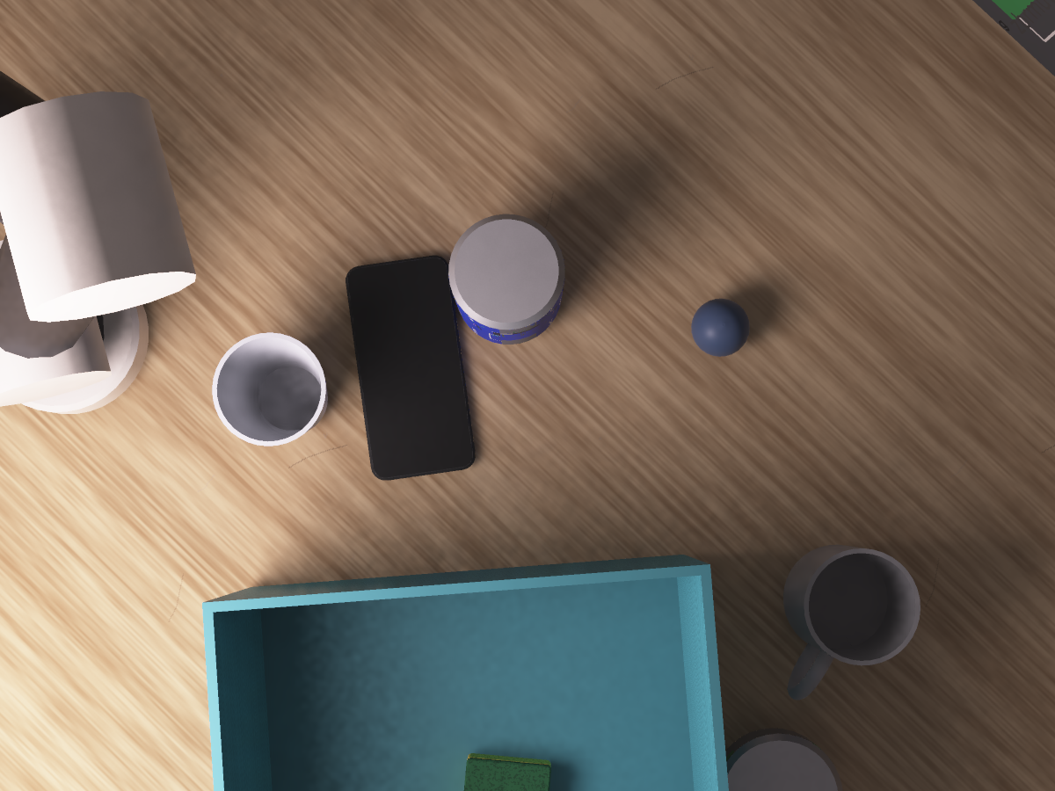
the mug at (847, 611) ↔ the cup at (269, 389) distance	428 mm
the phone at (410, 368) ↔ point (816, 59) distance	360 mm
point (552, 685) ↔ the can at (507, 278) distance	289 mm
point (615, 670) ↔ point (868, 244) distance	345 mm
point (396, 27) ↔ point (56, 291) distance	463 mm
